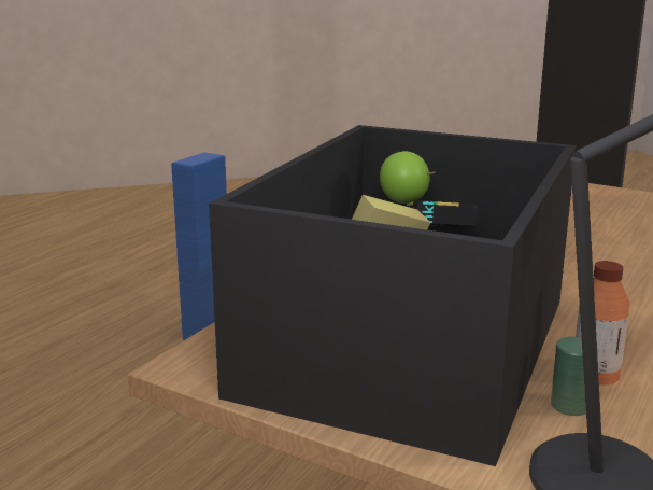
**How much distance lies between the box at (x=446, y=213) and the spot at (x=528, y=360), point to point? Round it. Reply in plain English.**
Looks like 21 cm.

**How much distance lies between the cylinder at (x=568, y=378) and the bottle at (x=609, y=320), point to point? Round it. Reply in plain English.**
Looks like 9 cm.

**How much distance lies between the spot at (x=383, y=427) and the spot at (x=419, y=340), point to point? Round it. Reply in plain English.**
Looks like 11 cm.

